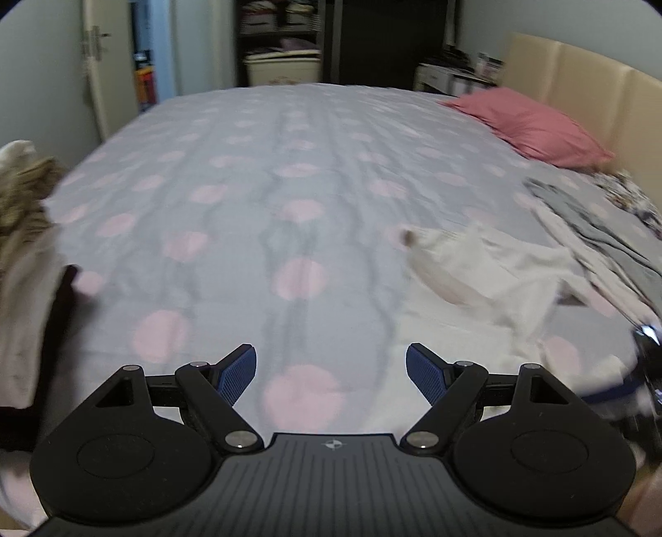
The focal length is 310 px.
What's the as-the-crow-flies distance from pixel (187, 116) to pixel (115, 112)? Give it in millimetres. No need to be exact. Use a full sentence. The vector from pixel (187, 116) to pixel (115, 112) has a length of 1330 mm.
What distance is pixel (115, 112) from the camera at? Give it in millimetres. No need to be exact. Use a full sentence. Pixel (115, 112) lies at roughly 1569 mm from the camera.
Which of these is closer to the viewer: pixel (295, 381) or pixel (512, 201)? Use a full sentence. Of pixel (295, 381) and pixel (512, 201), the shallower in depth is pixel (295, 381).
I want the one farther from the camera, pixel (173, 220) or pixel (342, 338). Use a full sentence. Of the pair pixel (173, 220) and pixel (342, 338), the one farther out is pixel (173, 220).
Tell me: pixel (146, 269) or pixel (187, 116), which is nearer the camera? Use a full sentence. Of pixel (146, 269) and pixel (187, 116), the shallower in depth is pixel (146, 269).
